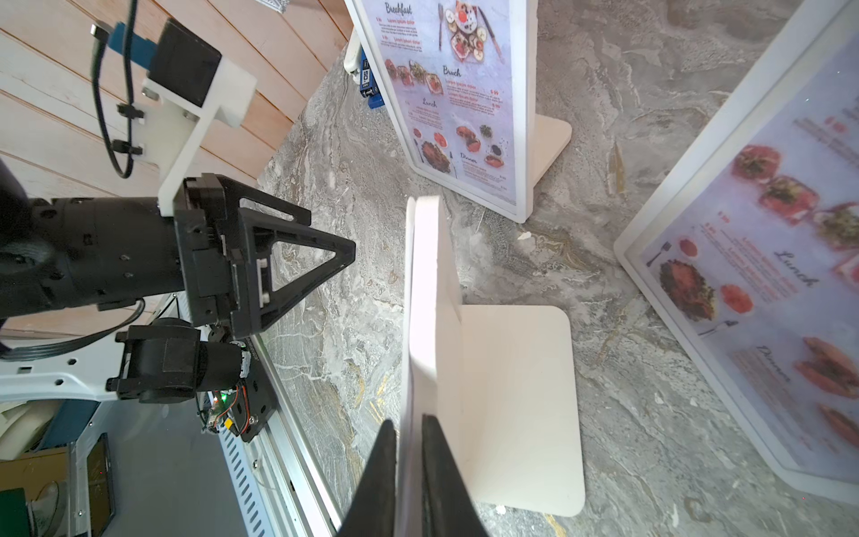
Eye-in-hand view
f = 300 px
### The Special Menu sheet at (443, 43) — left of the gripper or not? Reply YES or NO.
NO

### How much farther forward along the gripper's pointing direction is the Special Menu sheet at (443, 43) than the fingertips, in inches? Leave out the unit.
7.4

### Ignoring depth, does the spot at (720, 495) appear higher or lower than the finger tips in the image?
lower

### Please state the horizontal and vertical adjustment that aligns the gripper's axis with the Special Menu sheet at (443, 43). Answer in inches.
right 0.8; up 4.9

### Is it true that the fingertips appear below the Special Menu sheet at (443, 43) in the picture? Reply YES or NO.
YES

